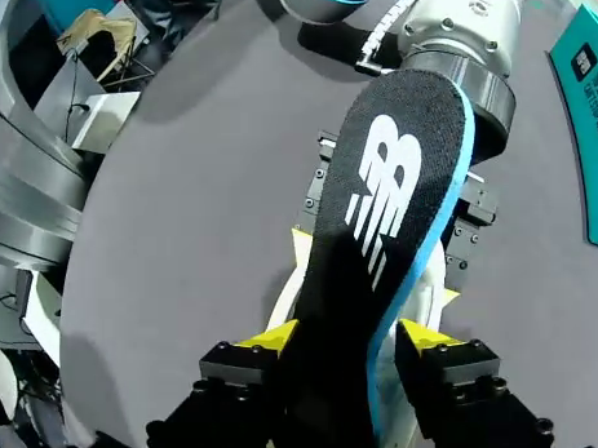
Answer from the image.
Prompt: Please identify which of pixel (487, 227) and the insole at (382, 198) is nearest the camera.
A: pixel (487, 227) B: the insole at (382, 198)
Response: B

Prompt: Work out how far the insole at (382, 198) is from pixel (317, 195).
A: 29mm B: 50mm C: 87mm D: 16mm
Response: C

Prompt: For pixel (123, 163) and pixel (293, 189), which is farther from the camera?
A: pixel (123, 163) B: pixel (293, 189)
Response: A

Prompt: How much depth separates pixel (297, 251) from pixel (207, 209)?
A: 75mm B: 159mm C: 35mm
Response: A

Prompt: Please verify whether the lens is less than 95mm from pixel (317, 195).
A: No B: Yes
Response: A

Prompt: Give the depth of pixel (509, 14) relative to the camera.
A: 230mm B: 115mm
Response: B

